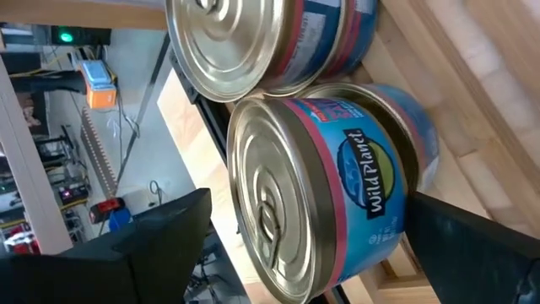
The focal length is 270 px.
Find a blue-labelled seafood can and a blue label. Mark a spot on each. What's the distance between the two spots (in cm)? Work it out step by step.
Blue-labelled seafood can: pixel (248, 43), depth ≈ 11.4 cm
Blue label: pixel (363, 159), depth ≈ 9.5 cm
Gap in the image plane ≈ 6.3 cm
Depth gap = 11.4 - 9.5 = 1.9 cm
Total distance = sqrt(gap in the image plane^2 + depth gap^2) = sqrt(6.3^2 + 1.9^2) = 6.6 cm
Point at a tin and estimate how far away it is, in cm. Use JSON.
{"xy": [364, 24], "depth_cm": 13.9}
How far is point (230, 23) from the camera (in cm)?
11.7
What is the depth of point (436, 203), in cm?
8.8
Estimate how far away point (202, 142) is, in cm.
32.2
